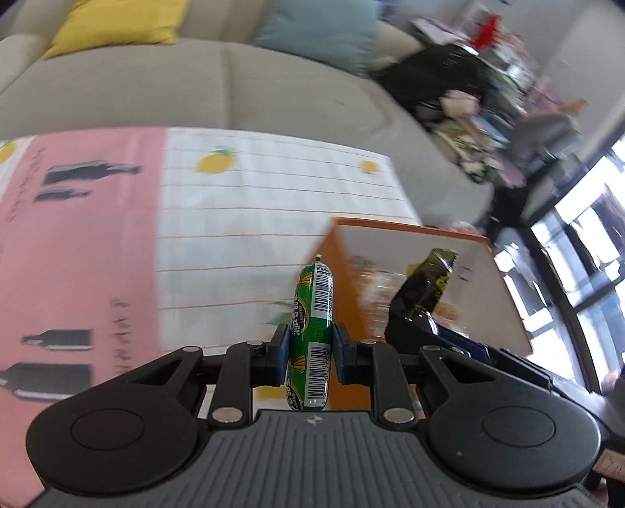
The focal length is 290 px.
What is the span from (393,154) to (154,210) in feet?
2.043

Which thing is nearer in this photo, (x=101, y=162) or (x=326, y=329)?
(x=326, y=329)

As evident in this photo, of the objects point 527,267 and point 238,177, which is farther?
point 527,267

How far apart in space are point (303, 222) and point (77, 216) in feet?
1.083

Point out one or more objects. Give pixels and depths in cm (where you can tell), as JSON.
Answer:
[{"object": "packet", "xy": [425, 281], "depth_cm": 15.9}, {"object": "green sausage stick", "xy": [312, 312], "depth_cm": 13.6}, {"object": "window", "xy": [586, 254]}, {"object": "orange-rimmed white box", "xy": [410, 231], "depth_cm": 35.0}]

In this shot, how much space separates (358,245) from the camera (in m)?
0.351

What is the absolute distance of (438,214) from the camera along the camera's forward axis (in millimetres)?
950

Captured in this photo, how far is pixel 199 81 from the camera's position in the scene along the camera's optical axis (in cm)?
56.0

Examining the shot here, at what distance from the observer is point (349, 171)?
0.565m

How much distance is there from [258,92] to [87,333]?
0.628 metres

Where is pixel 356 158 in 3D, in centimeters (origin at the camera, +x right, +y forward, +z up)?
(9.2, 60.3, 22.3)

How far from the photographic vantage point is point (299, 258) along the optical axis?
0.396 meters

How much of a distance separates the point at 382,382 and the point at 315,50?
43.71 inches

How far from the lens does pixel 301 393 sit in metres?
0.123

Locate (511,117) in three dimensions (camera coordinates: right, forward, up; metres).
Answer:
(0.881, 0.964, 0.644)

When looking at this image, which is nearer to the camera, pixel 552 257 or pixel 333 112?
pixel 333 112

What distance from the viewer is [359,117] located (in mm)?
720

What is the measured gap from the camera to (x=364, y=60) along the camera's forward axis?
924mm
